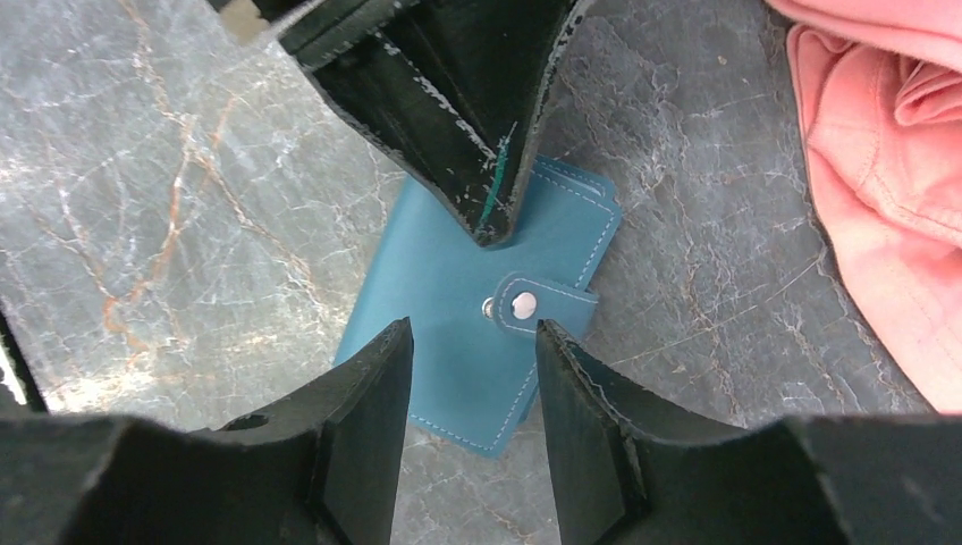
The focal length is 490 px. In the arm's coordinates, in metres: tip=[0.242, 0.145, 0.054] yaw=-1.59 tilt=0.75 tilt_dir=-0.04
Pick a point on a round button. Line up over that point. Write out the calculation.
Round button: pixel (525, 301)
Going straight down, the gripper lands at: (472, 311)
Gap right in the image ≈ 0.019 m
Gap up in the image ≈ 0.004 m
Image right, in the arm's axes = (cos(yaw), sin(yaw)) = (cos(-1.59), sin(-1.59)) = (-0.019, -1.000)
Image up, in the arm's axes = (-sin(yaw), cos(yaw)) = (1.000, -0.019)
Move = gap right * image right + gap up * image up = 0.019 * (-0.019, -1.000) + 0.004 * (1.000, -0.019) = (0.004, -0.019) m
Target = tip + move = (0.242, 0.145) + (0.004, -0.019) = (0.246, 0.126) m
Length of the move = sqrt(0.004^2 + (-0.019)^2) = 0.019 m
Lined up already (within 0.02 m)? 0.019 < 0.02, so yes
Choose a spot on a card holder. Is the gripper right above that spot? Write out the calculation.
Card holder: pixel (475, 294)
Going straight down, the gripper lands at: (472, 311)
Gap right in the image ≈ 0.002 m
Gap up in the image ≈ 0.006 m
Image right, in the arm's axes = (cos(yaw), sin(yaw)) = (cos(-1.59), sin(-1.59)) = (-0.019, -1.000)
Image up, in the arm's axes = (-sin(yaw), cos(yaw)) = (1.000, -0.019)
Move = gap right * image right + gap up * image up = 0.002 * (-0.019, -1.000) + 0.006 * (1.000, -0.019) = (0.006, -0.002) m
Target = tip + move = (0.242, 0.145) + (0.006, -0.002) = (0.248, 0.143) m
Length of the move = sqrt(0.006^2 + (-0.002)^2) = 0.006 m
Lined up (within 0.02 m)? 0.006 < 0.02, so yes
